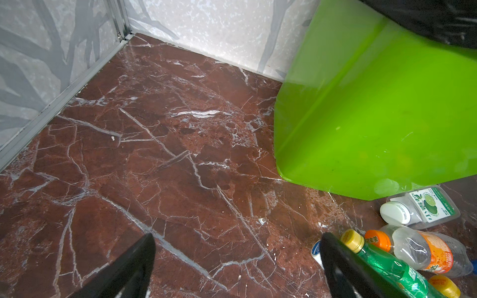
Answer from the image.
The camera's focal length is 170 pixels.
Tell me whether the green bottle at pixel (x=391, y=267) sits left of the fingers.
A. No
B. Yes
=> A
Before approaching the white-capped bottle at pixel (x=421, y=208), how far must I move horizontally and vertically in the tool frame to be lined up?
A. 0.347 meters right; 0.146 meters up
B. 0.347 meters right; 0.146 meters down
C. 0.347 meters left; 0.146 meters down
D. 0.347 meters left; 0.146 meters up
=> B
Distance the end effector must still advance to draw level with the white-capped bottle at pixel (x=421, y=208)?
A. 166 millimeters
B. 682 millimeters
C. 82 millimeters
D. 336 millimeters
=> A
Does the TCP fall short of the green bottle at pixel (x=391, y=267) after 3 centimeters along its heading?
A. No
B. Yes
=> B
